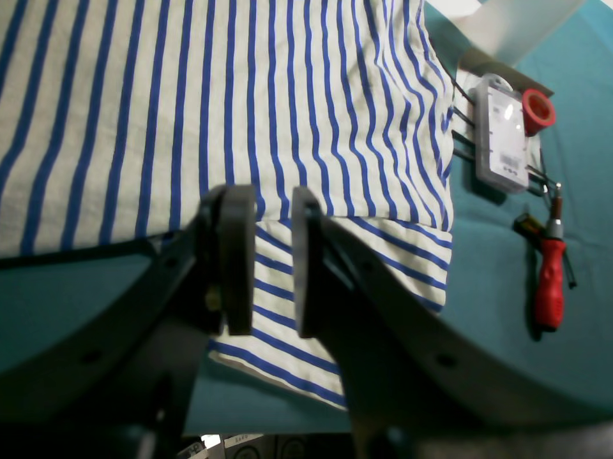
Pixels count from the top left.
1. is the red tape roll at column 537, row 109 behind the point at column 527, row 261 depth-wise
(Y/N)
Y.
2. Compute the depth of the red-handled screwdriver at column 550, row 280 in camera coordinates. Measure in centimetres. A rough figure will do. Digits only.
33
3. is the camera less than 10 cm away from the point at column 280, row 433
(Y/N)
N.
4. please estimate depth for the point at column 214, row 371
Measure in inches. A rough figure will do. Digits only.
8
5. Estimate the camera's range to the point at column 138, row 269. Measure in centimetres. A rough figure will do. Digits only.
20
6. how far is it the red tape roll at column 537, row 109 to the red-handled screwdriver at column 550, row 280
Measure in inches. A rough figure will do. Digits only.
8
